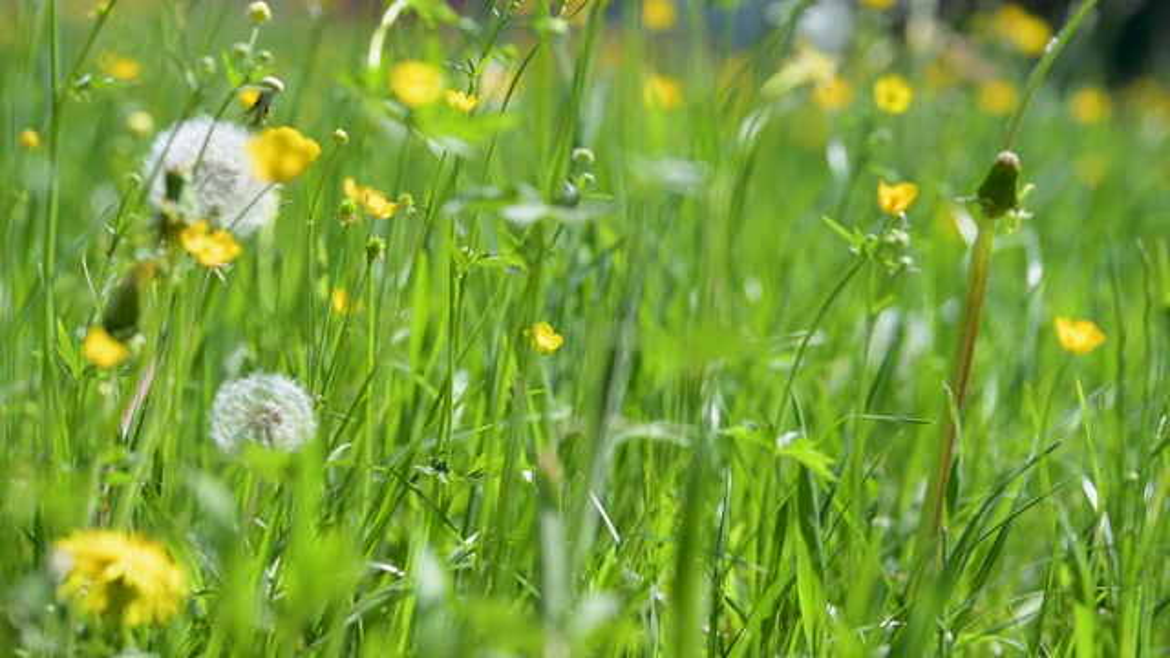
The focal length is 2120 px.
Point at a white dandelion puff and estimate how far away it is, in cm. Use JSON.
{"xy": [212, 174], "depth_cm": 72.5}
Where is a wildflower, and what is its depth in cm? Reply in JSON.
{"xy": [119, 576], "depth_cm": 56.0}
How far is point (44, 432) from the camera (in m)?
0.68
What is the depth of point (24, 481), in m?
0.63
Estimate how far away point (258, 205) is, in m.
0.72
